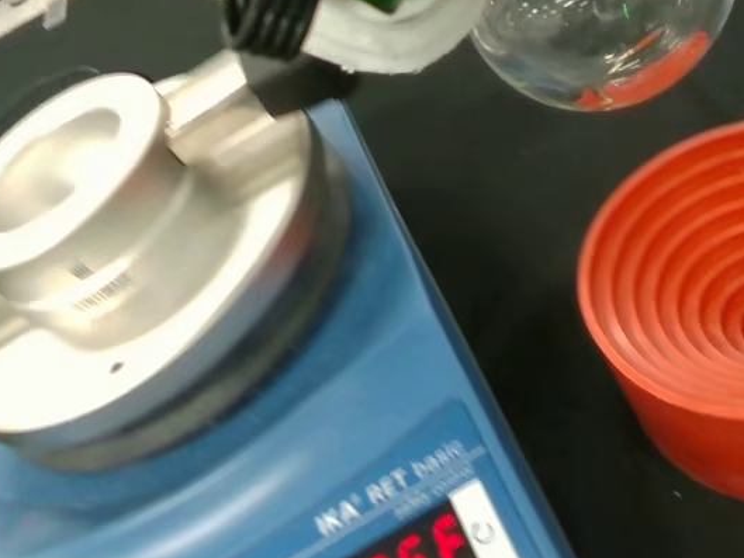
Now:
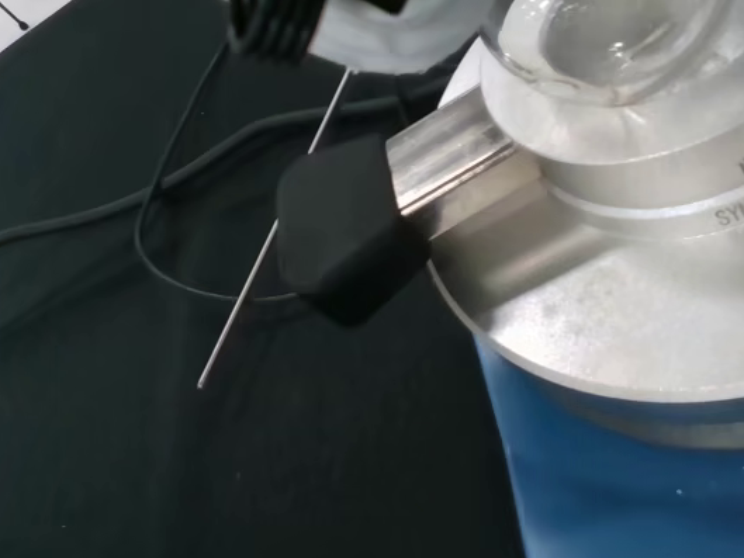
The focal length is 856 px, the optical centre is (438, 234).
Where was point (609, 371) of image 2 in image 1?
[1, 405]
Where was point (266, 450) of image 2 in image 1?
out of view
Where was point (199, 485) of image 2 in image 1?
out of view
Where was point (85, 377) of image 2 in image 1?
out of view
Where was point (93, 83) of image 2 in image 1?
out of view
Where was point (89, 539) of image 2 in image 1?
out of view
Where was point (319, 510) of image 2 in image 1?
out of view
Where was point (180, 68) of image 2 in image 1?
out of view
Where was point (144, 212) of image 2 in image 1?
out of view
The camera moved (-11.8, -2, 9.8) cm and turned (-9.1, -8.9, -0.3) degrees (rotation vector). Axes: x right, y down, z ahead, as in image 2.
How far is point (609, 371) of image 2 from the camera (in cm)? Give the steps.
In image 1: (1, 405)
Lens distortion: small
With the camera's turn undone = (1, 405) rotated by (9.1, 8.9, 0.3) degrees = (163, 259)
Shift in x = 163 - 609 = -446 px
Pixels from centre = 163 - 438 = -275 px
Depth = (focal length * move right - pixels from centre * move ahead) / shift = (856 * (-11.8) - (-275) * 9.8) / (-446) = (-10100.8 - (-2695)) / (-446) = -7405.8 / (-446) = 16.6 cm
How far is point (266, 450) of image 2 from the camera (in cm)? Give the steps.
In image 1: out of view, so can't triangulate
Estimated depth: about 31.9 cm
